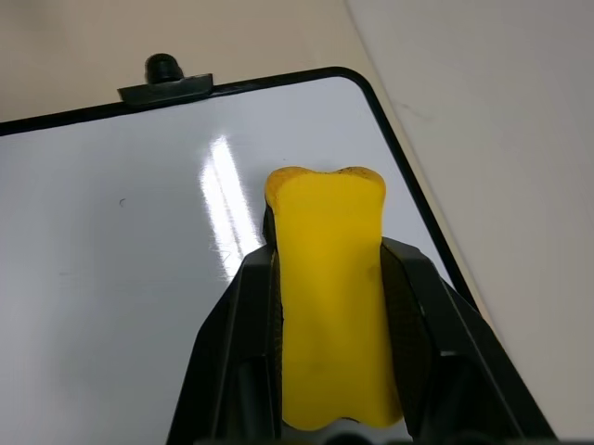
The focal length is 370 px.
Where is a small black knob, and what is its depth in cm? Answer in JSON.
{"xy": [161, 67], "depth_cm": 12.1}
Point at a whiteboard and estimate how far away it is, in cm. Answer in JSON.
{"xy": [133, 212], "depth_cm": 10.9}
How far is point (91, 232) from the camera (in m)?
0.106
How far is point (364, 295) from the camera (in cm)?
8.9
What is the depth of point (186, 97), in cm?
12.2
